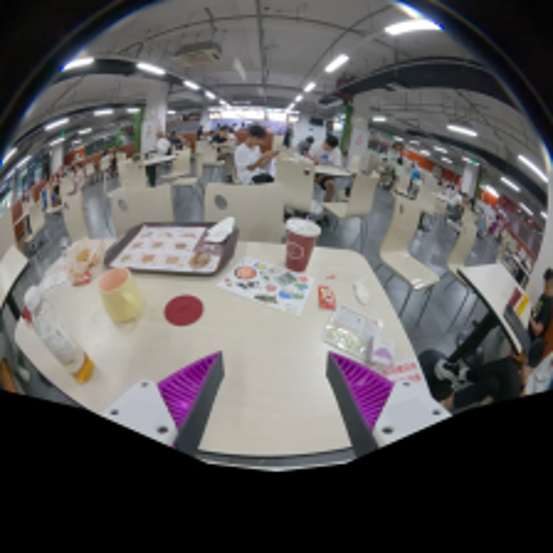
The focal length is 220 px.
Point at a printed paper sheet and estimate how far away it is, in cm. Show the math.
Location: (267, 282)
Edge pixels: (229, 271), (307, 297)
Apparent size = sqrt((307 - 229)^2 + (297 - 271)^2) = 82 px
Actual size ≈ 21.2 cm
Distance = focal length * actual size / apparent size = 220 * 21.2 / 82 = 56.9 cm
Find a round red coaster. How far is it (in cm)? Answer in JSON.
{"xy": [183, 312], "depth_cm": 43.4}
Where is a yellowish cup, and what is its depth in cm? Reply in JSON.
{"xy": [119, 297], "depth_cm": 34.2}
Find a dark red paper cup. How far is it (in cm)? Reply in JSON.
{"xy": [302, 243], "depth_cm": 53.4}
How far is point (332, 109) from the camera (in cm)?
561.5
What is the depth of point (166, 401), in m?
0.082
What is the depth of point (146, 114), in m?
4.303
